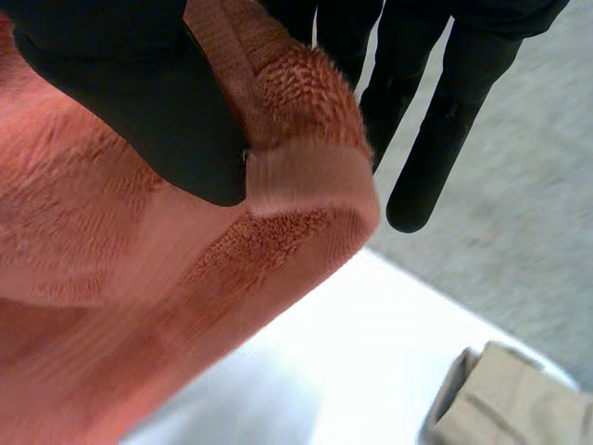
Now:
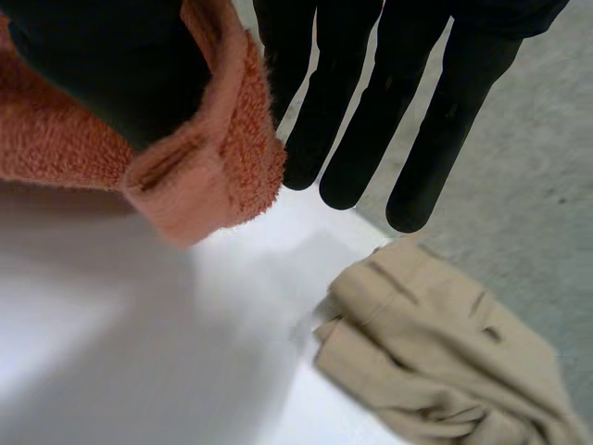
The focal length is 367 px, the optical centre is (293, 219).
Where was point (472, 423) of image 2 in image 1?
out of view
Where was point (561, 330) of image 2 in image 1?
out of view
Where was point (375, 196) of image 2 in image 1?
[453, 272]
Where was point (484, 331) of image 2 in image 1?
out of view
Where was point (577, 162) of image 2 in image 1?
out of view
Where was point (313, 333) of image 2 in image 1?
out of view
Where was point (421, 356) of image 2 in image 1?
out of view
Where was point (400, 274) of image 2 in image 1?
[500, 403]
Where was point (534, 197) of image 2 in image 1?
out of view
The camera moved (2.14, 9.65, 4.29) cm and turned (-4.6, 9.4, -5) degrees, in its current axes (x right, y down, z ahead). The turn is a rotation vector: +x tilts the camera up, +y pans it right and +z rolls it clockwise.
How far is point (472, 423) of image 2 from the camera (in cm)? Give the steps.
In image 1: out of view, so can't triangulate
Depth by eye ≈ 22.6 cm
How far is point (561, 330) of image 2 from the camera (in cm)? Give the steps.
In image 1: out of view, so can't triangulate
Depth by eye ≈ 60.6 cm
